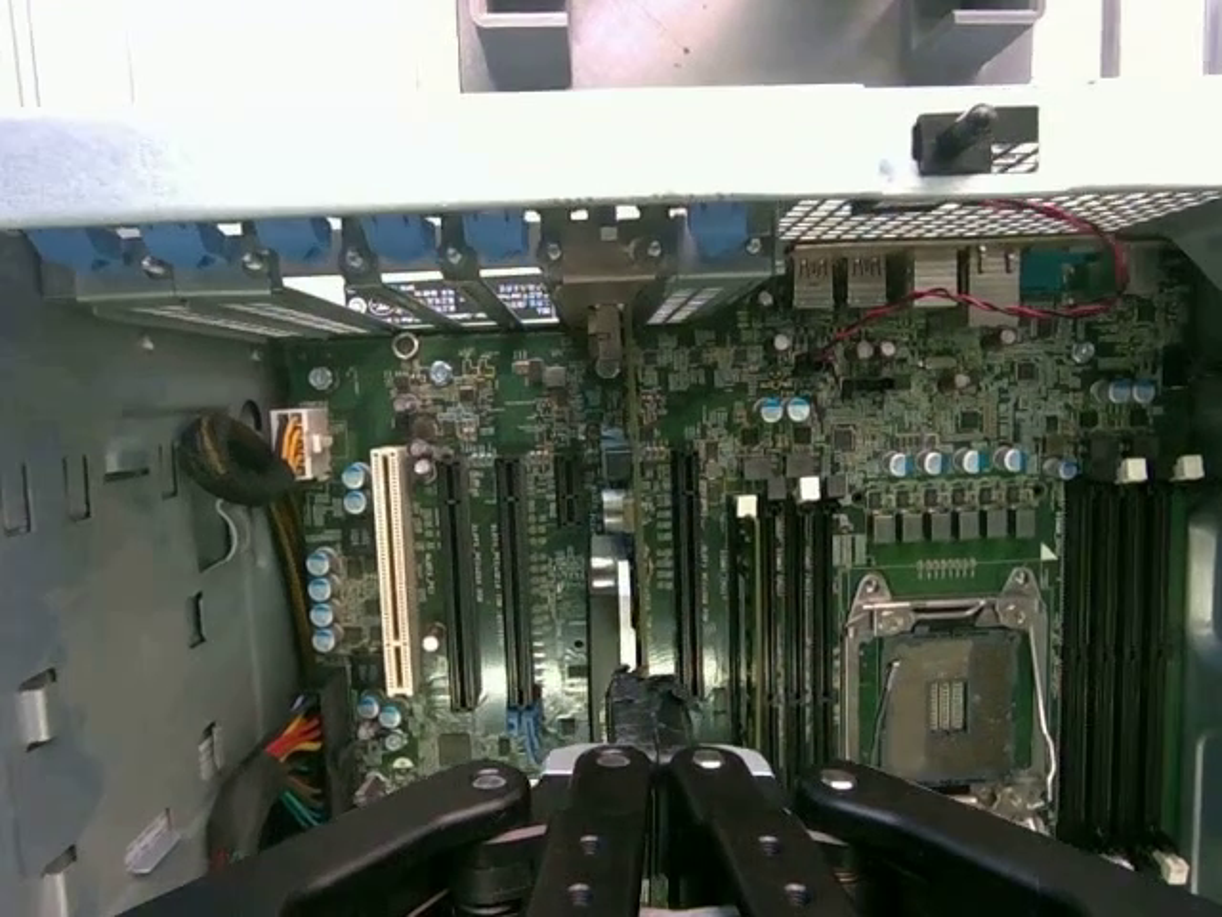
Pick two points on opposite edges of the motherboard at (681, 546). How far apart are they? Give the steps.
Real size ≈ 31.3 cm
Opposite edges: (312, 546), (1173, 546)
Size in pixels = 1173 - 312 = 861 px
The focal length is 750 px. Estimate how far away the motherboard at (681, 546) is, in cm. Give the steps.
Depth = focal length × real size / size in pixels = 750 × 31.3 / 861 = 27.3 cm
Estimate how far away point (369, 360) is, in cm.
26.1
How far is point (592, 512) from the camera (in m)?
0.268
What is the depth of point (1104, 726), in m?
0.279
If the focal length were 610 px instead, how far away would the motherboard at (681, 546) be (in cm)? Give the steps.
Depth = focal length × real size / size in pixels = 610 × 31.3 / 861 = 22.2 cm
